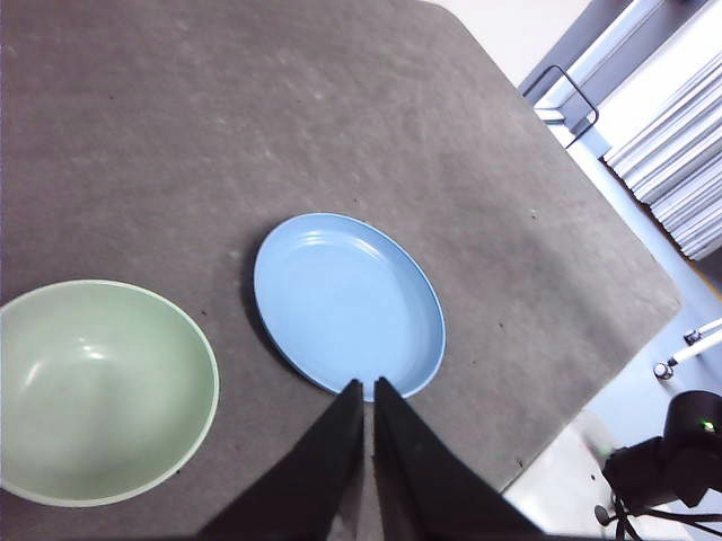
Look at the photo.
Q: If the hand sits mid-frame, which side of it, right or left, has more room to spare because of the bowl at x=98, y=387?
A: right
Q: Which way should the bowl at x=98, y=387 be pushed to move it toward the nearest side edge of the photo, right or left?
A: left
